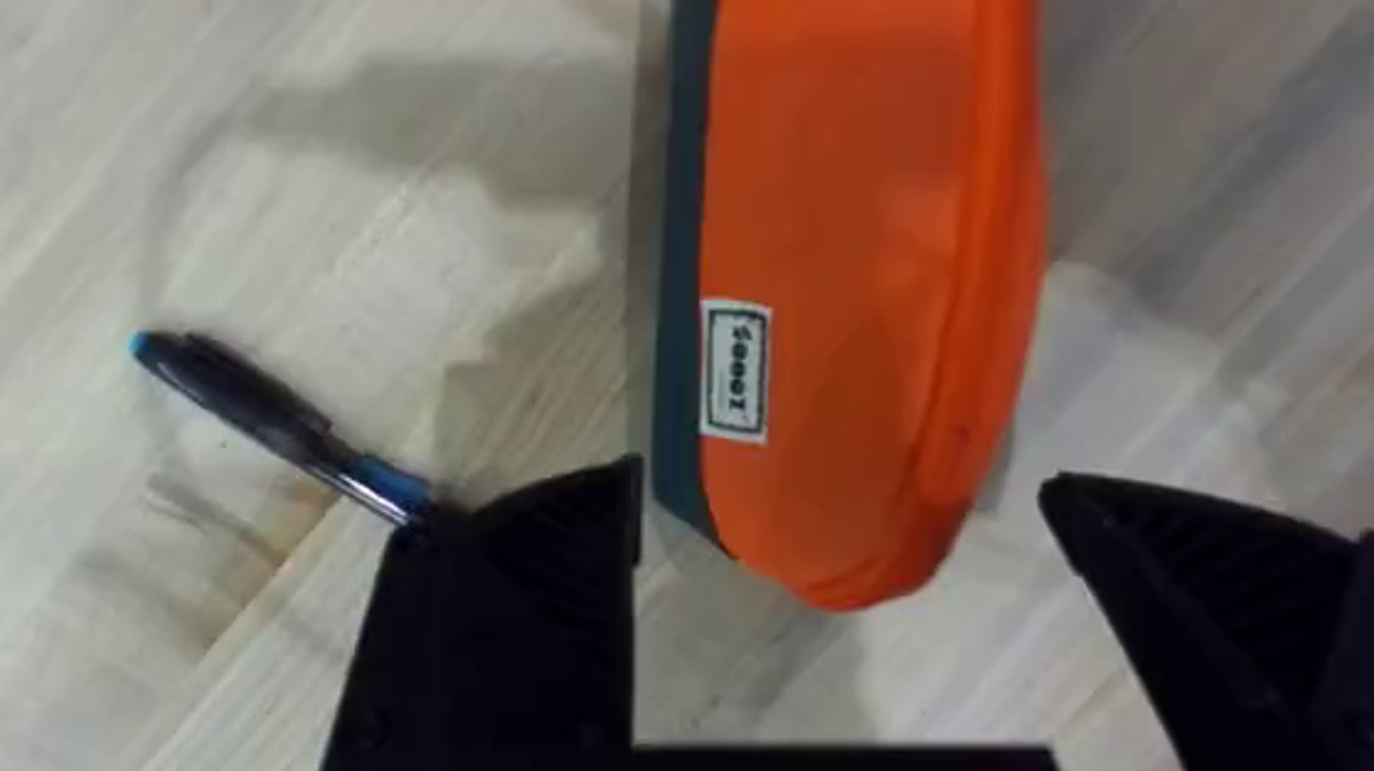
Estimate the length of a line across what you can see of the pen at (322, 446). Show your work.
Real size: about 9.2 cm
Opposite edges: (146, 332), (422, 512)
Apparent size = sqrt((422 - 146)^2 + (512 - 332)^2) = 330 px
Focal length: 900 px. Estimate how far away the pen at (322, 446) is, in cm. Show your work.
Distance from the camera = focal length * real size / apparent size = 900 * 9.2 / 330 = 25.1 cm
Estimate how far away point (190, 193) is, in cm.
25.1
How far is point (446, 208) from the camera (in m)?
0.26
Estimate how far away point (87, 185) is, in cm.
24.7
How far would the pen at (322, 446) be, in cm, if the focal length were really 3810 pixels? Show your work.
Distance from the camera = focal length * real size / apparent size = 3810 * 9.2 / 330 = 106.2 cm
